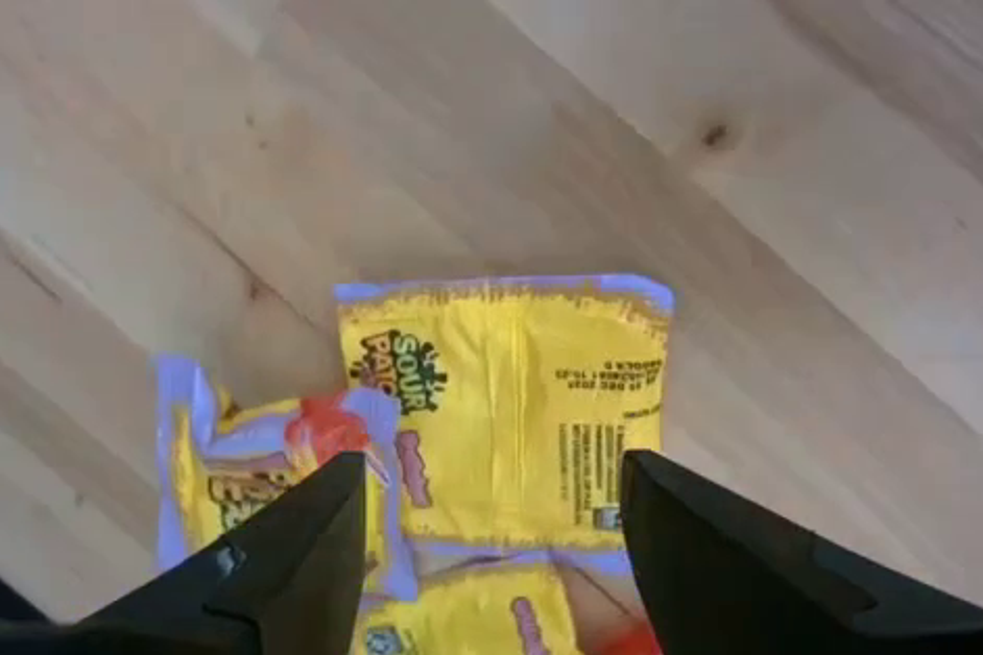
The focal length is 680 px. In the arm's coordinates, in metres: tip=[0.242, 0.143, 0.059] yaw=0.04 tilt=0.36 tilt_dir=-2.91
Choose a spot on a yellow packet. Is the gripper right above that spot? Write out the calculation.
Yellow packet: pixel (518, 361)
Going straight down, the gripper lands at: (576, 361)
Error right in the image ≈ -0.013 m
Error up in the image ≈ -0.001 m
Image right, in the arm's axes = (cos(yaw), sin(yaw)) = (cos(0.04), sin(0.04)) = (0.999, 0.040)
Image up, in the arm's axes = (-sin(yaw), cos(yaw)) = (-0.040, 0.999)
Move = error right × image right + error up × image up = -0.013 × (0.999, 0.040) + (-0.001) × (-0.040, 0.999) = (-0.013, -0.002) m
Target = tip + move = (0.242, 0.143) + (-0.013, -0.002) = (0.229, 0.141) m
Distance to move = √((-0.013)² + (-0.002)²) = 0.013 m
Lined up (within 0.02 m)? 0.013 < 0.02, so yes
